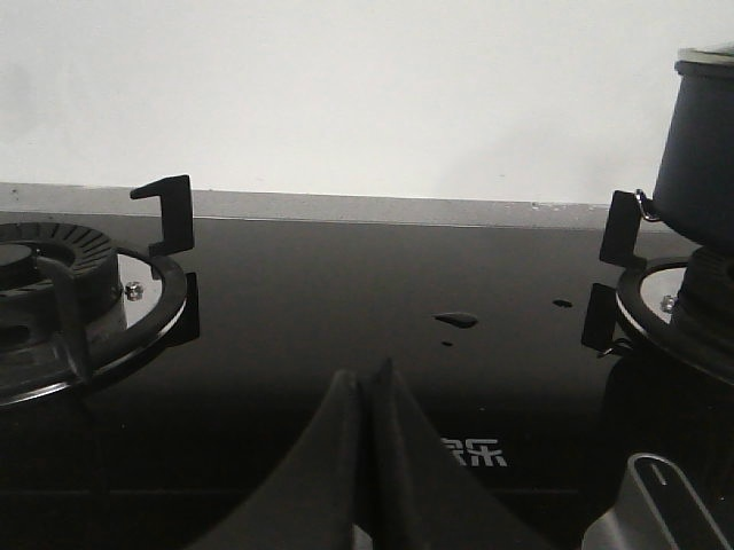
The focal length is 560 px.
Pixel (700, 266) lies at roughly 13 inches from the camera.
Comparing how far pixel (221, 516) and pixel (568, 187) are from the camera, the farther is pixel (568, 187).
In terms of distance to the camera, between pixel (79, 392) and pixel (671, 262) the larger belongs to pixel (671, 262).
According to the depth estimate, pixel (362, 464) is 4 inches from the camera.
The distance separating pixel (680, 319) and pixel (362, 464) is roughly 11 inches.
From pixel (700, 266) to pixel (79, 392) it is 13 inches.
